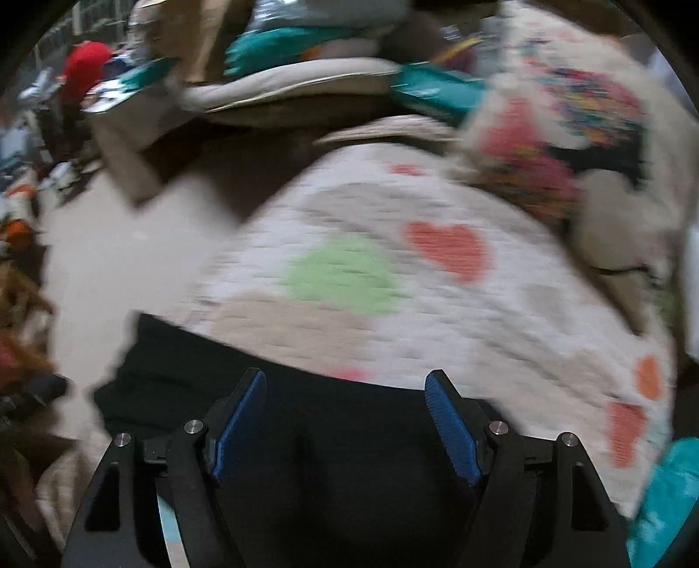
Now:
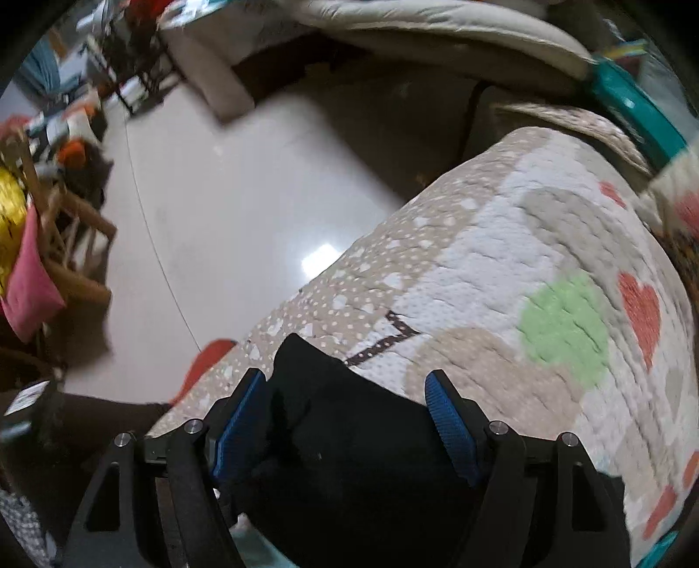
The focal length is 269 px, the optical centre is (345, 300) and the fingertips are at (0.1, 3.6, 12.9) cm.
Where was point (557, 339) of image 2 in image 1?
[325, 284]
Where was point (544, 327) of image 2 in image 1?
[309, 278]
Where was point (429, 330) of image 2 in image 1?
[223, 300]
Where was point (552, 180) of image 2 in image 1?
[334, 181]
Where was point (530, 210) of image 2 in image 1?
[306, 208]
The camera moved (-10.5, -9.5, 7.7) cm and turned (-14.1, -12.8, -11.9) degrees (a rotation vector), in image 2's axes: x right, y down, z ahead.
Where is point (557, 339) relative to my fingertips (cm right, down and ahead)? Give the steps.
In image 1: (325, 284)
Lens distortion: too large to triangulate
Depth by eye ≈ 14.2 cm
Right of the camera ≈ 14.7 cm
Down from the camera ≈ 2.7 cm
Offset = (right, down, depth) - fingertips = (14.7, 2.7, 14.2) - (0.1, 3.6, 12.9) = (14.6, -0.9, 1.3) cm
Between the fingers? no
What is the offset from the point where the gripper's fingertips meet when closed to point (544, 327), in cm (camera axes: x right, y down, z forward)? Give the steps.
In image 1: (309, 278)
Lens distortion: too large to triangulate
Depth by eye ≈ 14.5 cm
Right of the camera ≈ 13.4 cm
Down from the camera ≈ 1.8 cm
Offset = (right, down, depth) - fingertips = (13.4, 1.8, 14.5) - (0.1, 3.6, 12.9) = (13.3, -1.8, 1.6) cm
Between the fingers? no
